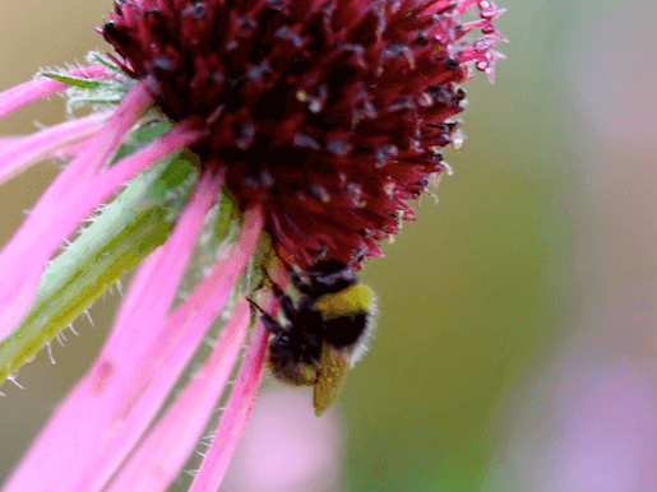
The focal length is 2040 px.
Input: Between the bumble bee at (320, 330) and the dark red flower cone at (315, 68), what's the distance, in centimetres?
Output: 2.3 centimetres
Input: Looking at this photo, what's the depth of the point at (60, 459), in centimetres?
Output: 13.1 centimetres
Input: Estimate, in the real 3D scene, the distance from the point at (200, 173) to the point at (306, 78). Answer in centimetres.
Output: 1.2 centimetres
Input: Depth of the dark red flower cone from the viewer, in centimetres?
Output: 16.1 centimetres
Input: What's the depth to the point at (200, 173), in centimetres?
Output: 15.5 centimetres
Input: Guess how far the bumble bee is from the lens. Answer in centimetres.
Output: 17.0 centimetres
